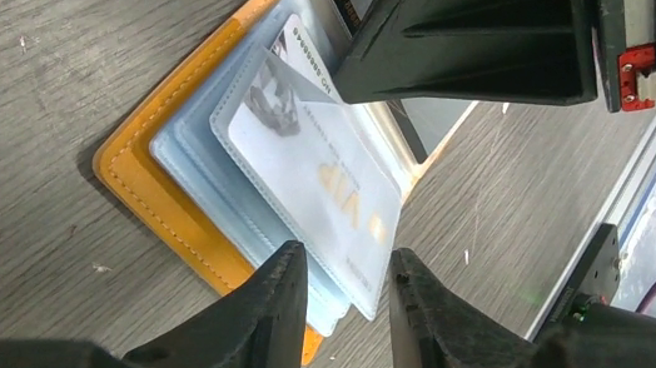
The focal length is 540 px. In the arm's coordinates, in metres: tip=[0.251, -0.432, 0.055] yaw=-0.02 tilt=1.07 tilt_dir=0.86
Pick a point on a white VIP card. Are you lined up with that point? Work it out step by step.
White VIP card: at (286, 130)
Spot straight below the gripper: (278, 239)
Offset right in the image ≈ -0.003 m
Offset up in the image ≈ 0.034 m
Image right, in the arm's axes = (cos(yaw), sin(yaw)) = (cos(-0.02), sin(-0.02)) = (1.000, -0.020)
Image up, in the arm's axes = (-sin(yaw), cos(yaw)) = (0.020, 1.000)
Move = offset right × image right + offset up × image up = -0.003 × (1.000, -0.020) + 0.034 × (0.020, 1.000) = (-0.002, 0.034) m
Target = tip + move = (0.251, -0.432) + (-0.002, 0.034) = (0.249, -0.398) m
Length of the move = √((-0.002)² + 0.034²) = 0.034 m
Lined up (within 0.02 m)? 0.034 ≥ 0.02, so no
